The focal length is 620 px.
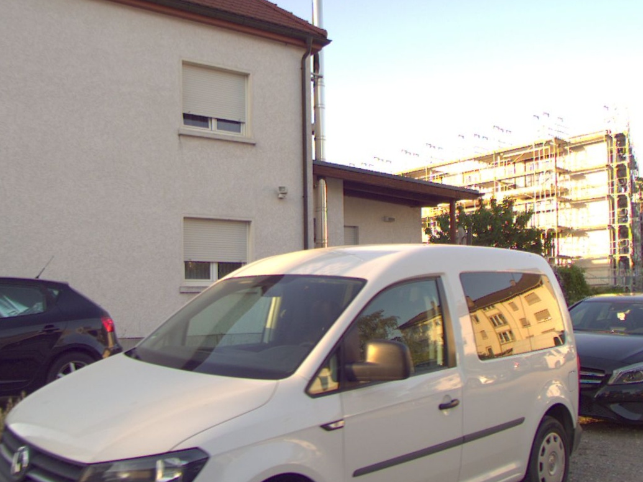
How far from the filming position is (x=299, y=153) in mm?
12015

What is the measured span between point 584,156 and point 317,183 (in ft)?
133

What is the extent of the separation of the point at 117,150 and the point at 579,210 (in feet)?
146

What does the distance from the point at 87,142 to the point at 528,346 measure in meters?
7.54

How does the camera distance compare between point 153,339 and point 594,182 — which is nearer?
point 153,339

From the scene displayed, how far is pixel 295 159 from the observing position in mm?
11983

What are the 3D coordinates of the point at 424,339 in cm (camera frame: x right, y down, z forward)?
(62, 59, 396)

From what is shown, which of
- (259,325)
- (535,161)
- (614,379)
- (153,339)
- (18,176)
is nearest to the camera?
(259,325)

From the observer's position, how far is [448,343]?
3.74 m

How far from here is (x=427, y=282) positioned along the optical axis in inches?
151

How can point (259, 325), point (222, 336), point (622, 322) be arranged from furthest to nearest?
point (622, 322) > point (222, 336) > point (259, 325)

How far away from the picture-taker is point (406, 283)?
3.59 m

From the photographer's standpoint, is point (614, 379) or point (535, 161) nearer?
point (614, 379)

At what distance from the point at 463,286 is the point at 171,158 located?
7.43m

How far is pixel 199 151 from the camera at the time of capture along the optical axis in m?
10.7

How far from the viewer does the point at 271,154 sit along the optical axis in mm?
11621

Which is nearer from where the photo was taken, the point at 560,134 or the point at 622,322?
the point at 622,322

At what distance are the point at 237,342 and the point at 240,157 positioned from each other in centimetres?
817

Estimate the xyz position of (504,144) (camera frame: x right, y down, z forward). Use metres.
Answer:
(13.29, -6.85, 49.55)

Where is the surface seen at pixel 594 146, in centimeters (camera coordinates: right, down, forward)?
(1903, -632, 4819)

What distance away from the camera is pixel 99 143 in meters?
9.59

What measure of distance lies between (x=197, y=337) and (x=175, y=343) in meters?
0.19

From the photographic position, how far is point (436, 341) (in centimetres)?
382
